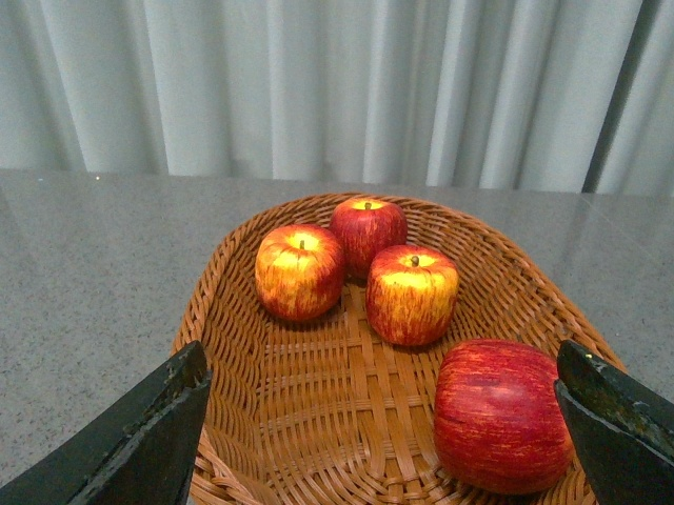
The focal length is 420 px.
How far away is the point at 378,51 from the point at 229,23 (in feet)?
0.71

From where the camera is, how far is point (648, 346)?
0.34m

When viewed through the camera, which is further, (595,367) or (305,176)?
(305,176)

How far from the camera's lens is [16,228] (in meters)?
0.48

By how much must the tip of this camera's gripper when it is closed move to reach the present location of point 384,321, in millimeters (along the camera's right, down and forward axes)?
(25, 22, 193)

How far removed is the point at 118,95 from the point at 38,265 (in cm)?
32.1

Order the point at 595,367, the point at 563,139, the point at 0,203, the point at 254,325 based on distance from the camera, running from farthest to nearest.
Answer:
the point at 563,139 → the point at 0,203 → the point at 254,325 → the point at 595,367

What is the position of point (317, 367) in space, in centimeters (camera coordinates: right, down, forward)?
(-1.3, 7.5, 28.8)

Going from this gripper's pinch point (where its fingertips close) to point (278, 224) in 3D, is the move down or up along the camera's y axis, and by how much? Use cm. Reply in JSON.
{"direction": "up", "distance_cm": 5.3}

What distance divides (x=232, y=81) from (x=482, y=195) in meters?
0.41

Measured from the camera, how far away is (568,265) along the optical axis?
447 mm

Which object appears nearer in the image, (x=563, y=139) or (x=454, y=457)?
(x=454, y=457)

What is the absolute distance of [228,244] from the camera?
32.7cm

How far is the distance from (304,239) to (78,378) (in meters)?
0.18

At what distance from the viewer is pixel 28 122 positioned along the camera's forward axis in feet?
2.04

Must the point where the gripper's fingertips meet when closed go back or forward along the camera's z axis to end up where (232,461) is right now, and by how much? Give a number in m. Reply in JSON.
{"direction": "forward", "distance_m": 0.084}

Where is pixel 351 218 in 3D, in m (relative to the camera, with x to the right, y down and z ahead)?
(0.012, -0.033, 0.345)

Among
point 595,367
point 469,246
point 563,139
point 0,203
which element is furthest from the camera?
point 563,139

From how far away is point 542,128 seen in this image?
2.081 ft

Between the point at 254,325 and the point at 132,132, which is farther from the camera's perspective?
the point at 132,132

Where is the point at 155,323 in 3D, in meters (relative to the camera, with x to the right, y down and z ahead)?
(-0.148, 0.052, 0.340)

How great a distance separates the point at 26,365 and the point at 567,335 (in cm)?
36.3

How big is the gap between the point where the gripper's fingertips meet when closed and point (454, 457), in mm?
121

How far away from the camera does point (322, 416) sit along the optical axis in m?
0.25

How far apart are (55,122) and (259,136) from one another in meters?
0.32

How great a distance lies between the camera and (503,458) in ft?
0.58

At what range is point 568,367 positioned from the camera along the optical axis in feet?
0.31
